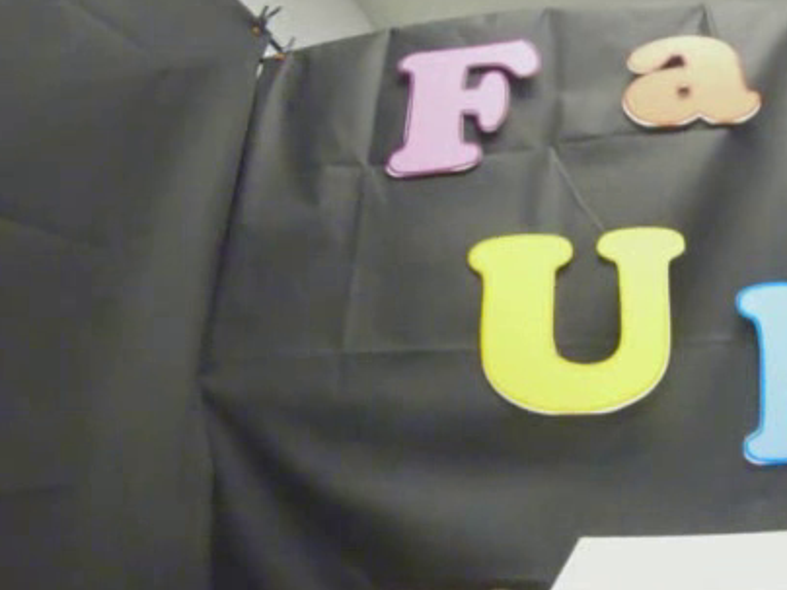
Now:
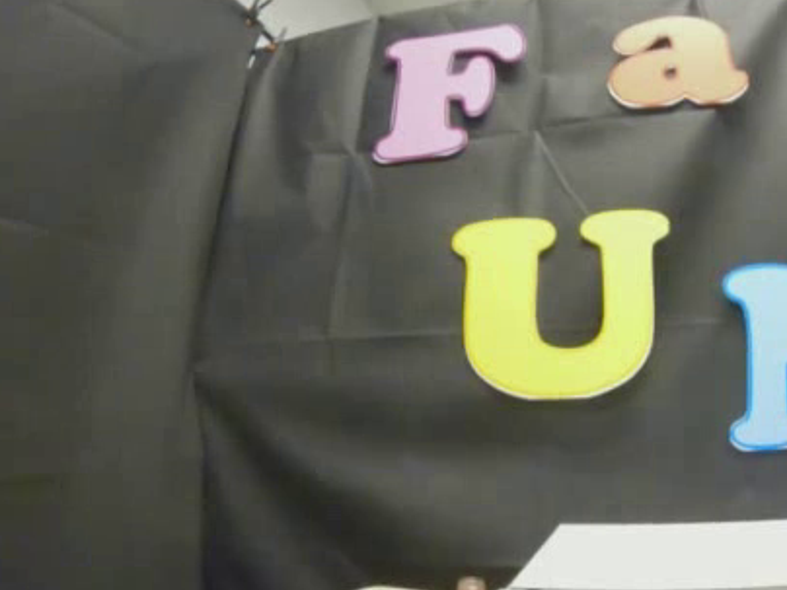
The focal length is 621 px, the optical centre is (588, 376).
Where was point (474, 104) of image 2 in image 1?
[488, 119]
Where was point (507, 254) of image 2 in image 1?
[524, 270]
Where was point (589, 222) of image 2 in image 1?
[605, 240]
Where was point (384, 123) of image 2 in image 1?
[398, 137]
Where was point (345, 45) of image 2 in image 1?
[357, 57]
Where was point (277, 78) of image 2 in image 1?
[287, 88]
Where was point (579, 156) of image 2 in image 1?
[594, 173]
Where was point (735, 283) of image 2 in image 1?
[748, 300]
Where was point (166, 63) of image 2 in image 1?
[177, 68]
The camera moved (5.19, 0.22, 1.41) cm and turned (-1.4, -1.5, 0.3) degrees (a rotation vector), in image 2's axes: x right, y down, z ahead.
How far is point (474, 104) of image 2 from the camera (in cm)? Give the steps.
Same point in image 1: (488, 119)
Lens distortion: too large to triangulate
Depth by eye ≈ 106.9 cm
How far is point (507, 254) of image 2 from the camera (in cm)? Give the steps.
Same point in image 1: (524, 270)
Lens distortion: too large to triangulate
Depth by eye ≈ 99.3 cm
